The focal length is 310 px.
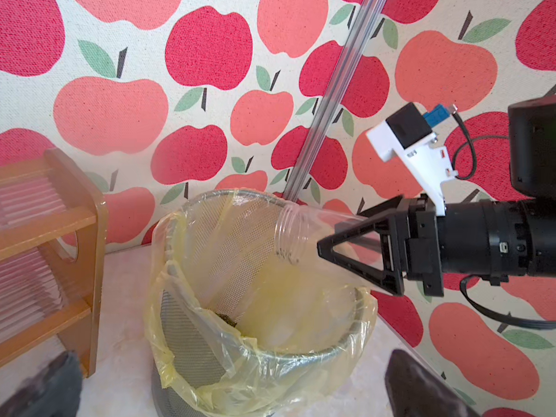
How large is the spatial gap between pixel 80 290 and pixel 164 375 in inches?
5.36

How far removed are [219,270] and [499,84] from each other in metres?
0.583

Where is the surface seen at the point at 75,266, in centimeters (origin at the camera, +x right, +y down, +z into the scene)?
(-23.2, 6.2, 33.0)

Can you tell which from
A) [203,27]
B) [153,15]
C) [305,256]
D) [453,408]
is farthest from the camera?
[203,27]

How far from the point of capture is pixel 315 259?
0.315 m

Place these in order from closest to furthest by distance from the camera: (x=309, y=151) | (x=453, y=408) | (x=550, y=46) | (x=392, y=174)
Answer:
(x=453, y=408) < (x=550, y=46) < (x=392, y=174) < (x=309, y=151)

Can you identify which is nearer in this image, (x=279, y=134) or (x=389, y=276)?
(x=389, y=276)

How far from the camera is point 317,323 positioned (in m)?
0.374

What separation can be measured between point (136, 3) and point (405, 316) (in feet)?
2.693

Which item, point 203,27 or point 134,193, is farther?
point 134,193

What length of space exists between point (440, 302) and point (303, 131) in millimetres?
490

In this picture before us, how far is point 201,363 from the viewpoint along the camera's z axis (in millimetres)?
289

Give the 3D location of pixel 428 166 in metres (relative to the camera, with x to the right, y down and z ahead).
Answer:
(0.119, -0.033, 0.271)

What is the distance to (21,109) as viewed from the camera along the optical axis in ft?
1.240

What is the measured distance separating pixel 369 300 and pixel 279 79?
1.650 feet

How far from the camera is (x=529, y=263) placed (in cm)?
23.8

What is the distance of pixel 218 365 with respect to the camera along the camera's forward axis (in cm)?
27.3

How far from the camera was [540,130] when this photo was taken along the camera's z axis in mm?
218

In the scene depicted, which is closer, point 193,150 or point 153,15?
point 153,15

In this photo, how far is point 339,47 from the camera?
760mm

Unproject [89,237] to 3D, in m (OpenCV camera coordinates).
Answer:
(-0.191, 0.028, 0.292)

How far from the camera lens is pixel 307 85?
76.0cm

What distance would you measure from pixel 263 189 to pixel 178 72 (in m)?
0.425
